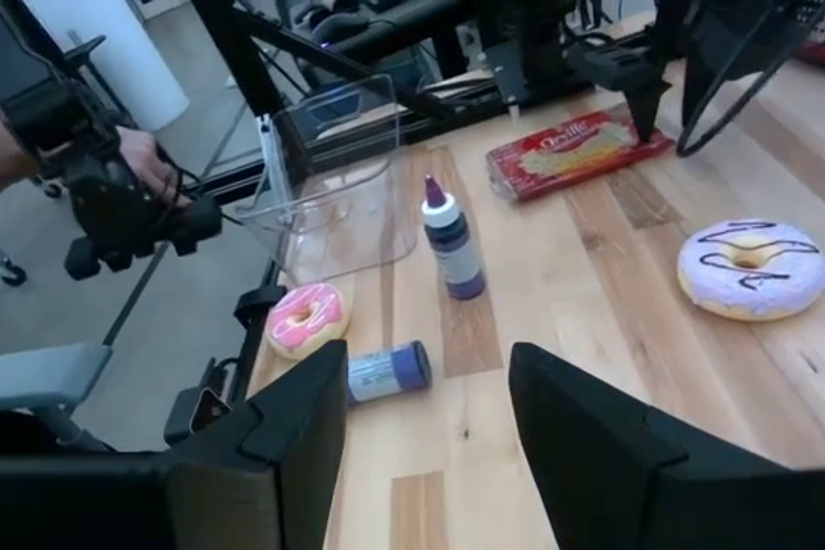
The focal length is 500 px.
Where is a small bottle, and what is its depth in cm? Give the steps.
Pixel: (446, 223)
Opposite edges: (431, 243), (468, 230)
Apparent size = sqrt((468 - 431)^2 + (243 - 230)^2) = 39 px
Actual size: about 3.2 cm
Depth = focal length * actual size / apparent size = 500 * 3.2 / 39 = 41.0 cm
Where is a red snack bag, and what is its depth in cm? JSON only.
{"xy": [585, 147], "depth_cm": 51.9}
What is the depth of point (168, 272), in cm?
264.6
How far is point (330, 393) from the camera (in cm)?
8.4
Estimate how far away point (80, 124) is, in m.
0.410
